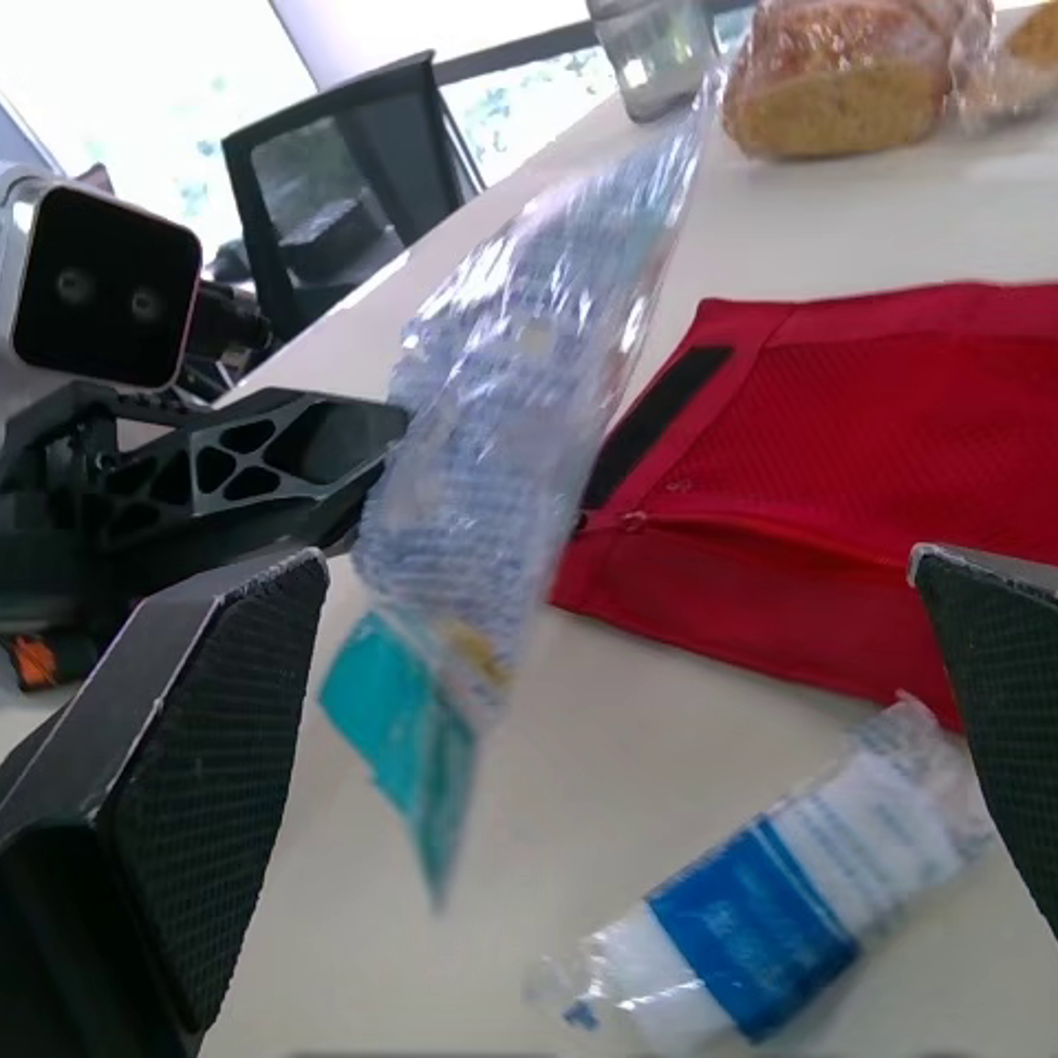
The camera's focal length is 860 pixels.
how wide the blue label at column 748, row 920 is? 1.2 inches
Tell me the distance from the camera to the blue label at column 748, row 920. 7.4 inches
